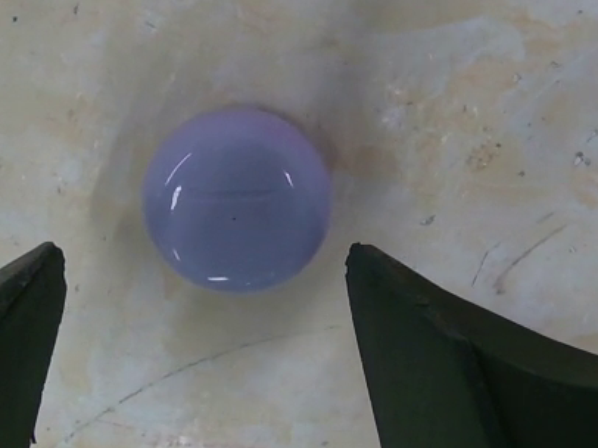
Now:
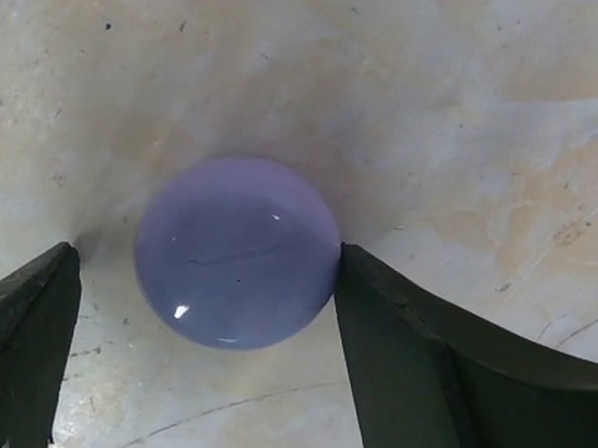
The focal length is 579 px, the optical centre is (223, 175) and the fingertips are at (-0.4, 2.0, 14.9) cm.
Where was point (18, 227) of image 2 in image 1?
out of view
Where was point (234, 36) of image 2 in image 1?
[121, 10]
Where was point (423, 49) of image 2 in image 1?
out of view
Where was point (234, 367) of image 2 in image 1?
[183, 328]
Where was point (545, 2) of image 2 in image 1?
out of view
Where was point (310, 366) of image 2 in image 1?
[256, 320]
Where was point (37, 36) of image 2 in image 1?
out of view
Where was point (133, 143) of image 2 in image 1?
[53, 119]
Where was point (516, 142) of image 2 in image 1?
[402, 71]
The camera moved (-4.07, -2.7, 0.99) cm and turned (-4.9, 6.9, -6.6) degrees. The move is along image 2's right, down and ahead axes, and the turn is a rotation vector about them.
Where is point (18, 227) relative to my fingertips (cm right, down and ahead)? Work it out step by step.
Same point in image 1: out of view, so can't triangulate
Depth ≈ 14.7 cm
Right of the camera = (x − centre x) × depth ÷ focal length = (18 − 223) × 14.7 ÷ 579 = -5.2 cm
Down from the camera = (y − centre y) × depth ÷ focal length = (227 − 175) × 14.7 ÷ 579 = 1.3 cm
From the fingertips = (right, down, depth) − fingertips = (-5.2, 1.3, 14.7) − (-0.4, 2.0, 14.9) = (-4.8, -0.7, -0.2) cm
If I closed now, would that point be between the fingertips? maybe
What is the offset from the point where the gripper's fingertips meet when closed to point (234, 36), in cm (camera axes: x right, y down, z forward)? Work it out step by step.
Same point in image 1: (121, 10)
Lens distortion: small
Corrected for the turn = (121, 10) rotated by (4.9, -6.9, 6.6) degrees = (67, -66)
Parallax in x = 67 − 234 = -167 px
Pixels from centre = 67 − 223 = -156 px
Depth = (focal length × move right − pixels from centre × move ahead) ÷ parallax = (579 × (-4.07) − (-156) × 0.99) ÷ (-167) = (-2356.53 − (-154.44)) ÷ (-167) = -2202.09 ÷ (-167) = 13.2 cm
Right of the camera = (x − centre x) × depth ÷ focal length = (234 − 223) × 13.2 ÷ 579 = 0.3 cm
Down from the camera = (y − centre y) × depth ÷ focal length = (36 − 175) × 13.2 ÷ 579 = -3.2 cm
From the fingertips = (right, down, depth) − fingertips = (0.3, -3.2, 13.2) − (-0.4, 2.0, 14.9) = (0.7, -5.2, -1.7) cm
If I closed now, would that point be between the fingertips? no
